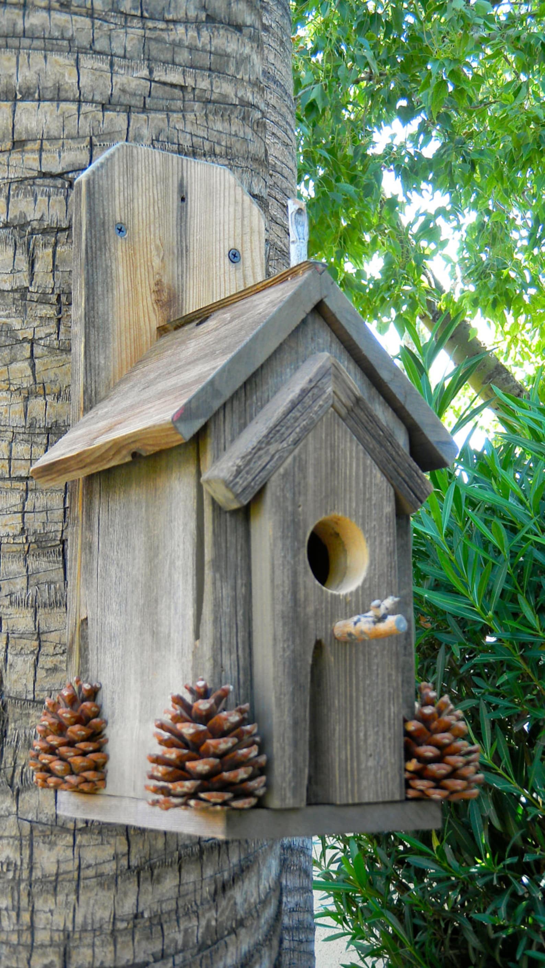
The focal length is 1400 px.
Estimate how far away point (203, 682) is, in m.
0.74
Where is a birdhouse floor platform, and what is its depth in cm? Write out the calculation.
Location: (252, 819)
Edges: (57, 810), (440, 822)
Size in pixels = √((440 − 57)² + (822 − 810)²) = 383 px
Actual size ≈ 21.0 cm
Depth = focal length × actual size ÷ size in pixels = 1400 × 21.0 ÷ 383 = 76.8 cm
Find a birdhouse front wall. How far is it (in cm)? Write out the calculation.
Location: (297, 622)
Edges: (326, 413), (329, 802)
Size in pixels = √((329 − 326)² + (802 − 413)²) = 389 px
Actual size ≈ 21.6 cm
Depth = focal length × actual size ÷ size in pixels = 1400 × 21.6 ÷ 389 = 77.7 cm
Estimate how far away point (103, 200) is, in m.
0.95
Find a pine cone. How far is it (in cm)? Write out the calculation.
Location: (206, 754)
Edges: (198, 680), (214, 808)
Size in pixels = √((214 − 198)² + (808 − 680)²) = 129 px
Actual size ≈ 6.7 cm
Depth = focal length × actual size ÷ size in pixels = 1400 × 6.7 ÷ 129 = 72.7 cm
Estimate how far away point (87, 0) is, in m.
1.00
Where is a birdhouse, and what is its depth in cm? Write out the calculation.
Location: (236, 503)
Edges: (164, 155), (304, 833)
Size in pixels = √((304 − 164)² + (833 − 155)²) = 692 px
Actual size ≈ 40.0 cm
Depth = focal length × actual size ÷ size in pixels = 1400 × 40.0 ÷ 692 = 80.9 cm
